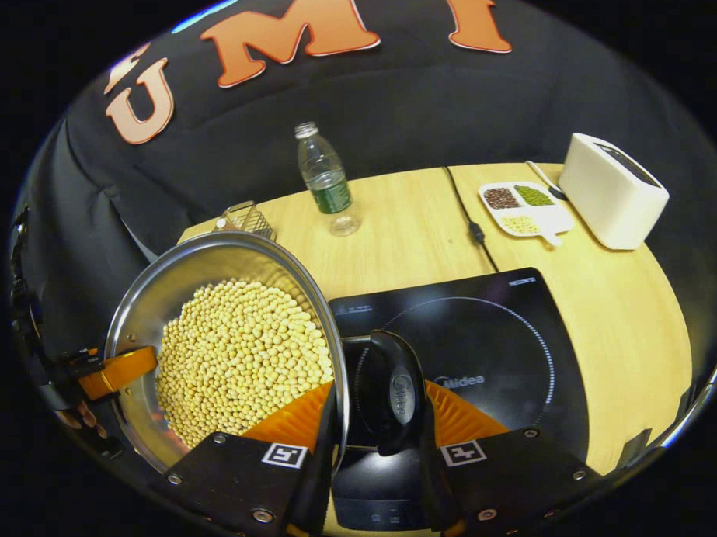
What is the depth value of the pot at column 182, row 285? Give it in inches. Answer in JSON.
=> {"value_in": 8.7}
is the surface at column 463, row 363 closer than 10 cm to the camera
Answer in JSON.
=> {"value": false}
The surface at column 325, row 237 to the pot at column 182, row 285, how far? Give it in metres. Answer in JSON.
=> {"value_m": 0.280}
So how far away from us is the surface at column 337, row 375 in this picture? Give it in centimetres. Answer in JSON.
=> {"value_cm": 11.7}
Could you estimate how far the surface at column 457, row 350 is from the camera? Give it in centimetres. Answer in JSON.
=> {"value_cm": 22.1}
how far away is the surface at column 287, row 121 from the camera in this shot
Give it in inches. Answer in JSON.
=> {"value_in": 16.7}
